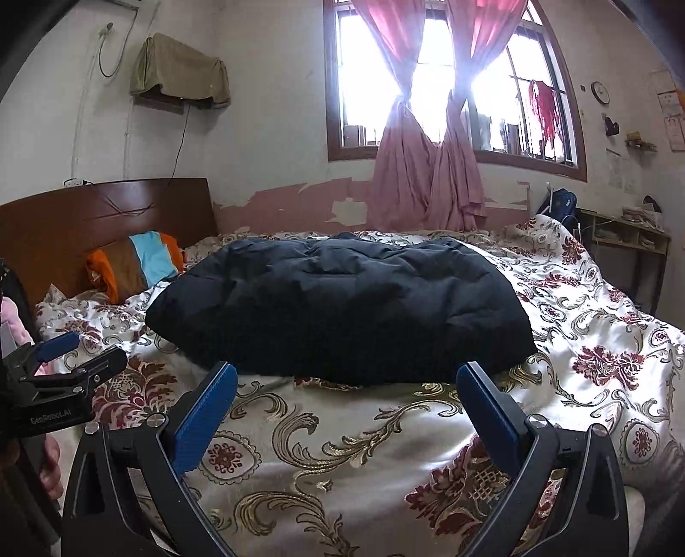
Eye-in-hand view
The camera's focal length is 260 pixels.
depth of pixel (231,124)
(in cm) It's 146.7cm away.
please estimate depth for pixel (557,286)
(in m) The depth is 0.500m.
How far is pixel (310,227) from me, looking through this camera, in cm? Pixel (310,227) sits about 161.8cm away.
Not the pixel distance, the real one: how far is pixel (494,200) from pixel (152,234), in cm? 185.8cm
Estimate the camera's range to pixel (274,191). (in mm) It's 1591mm away.
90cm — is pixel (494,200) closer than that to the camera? no
